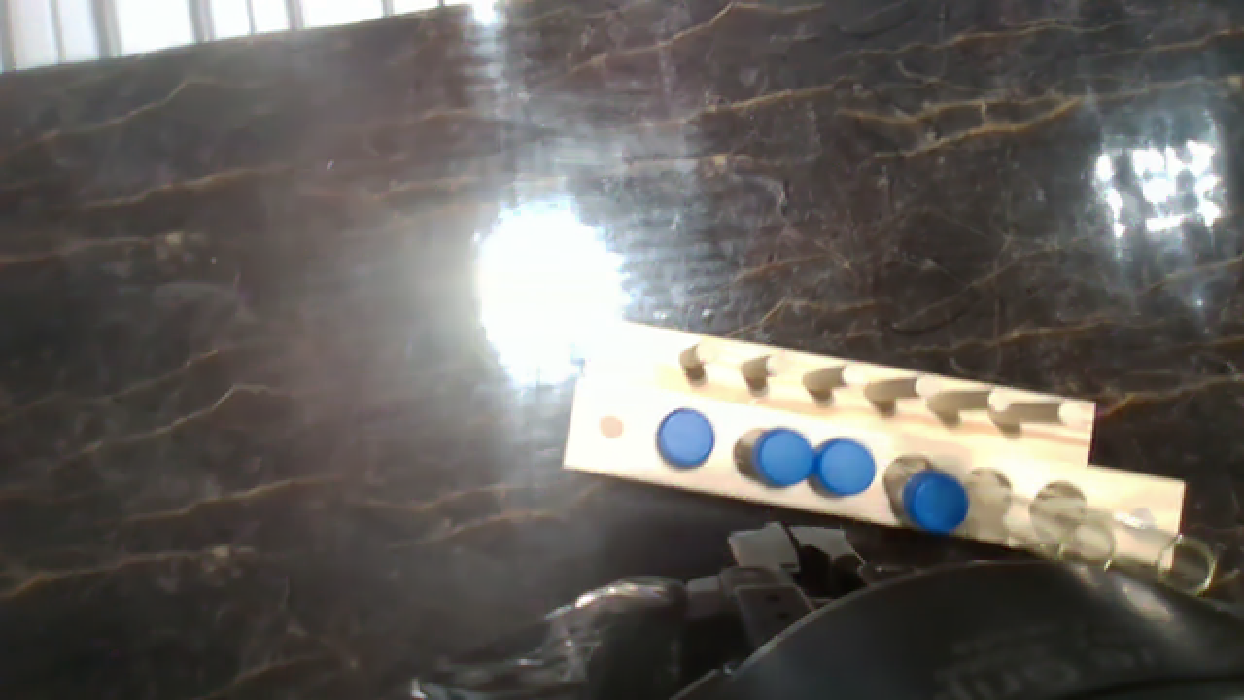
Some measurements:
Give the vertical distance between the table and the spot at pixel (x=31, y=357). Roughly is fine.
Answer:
It's 0 cm up.
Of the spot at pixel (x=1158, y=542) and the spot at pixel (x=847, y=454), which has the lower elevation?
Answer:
It's the spot at pixel (x=1158, y=542).
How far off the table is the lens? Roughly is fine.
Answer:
It's 42 cm up.
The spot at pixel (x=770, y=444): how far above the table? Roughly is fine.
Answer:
Its height is 11 cm.
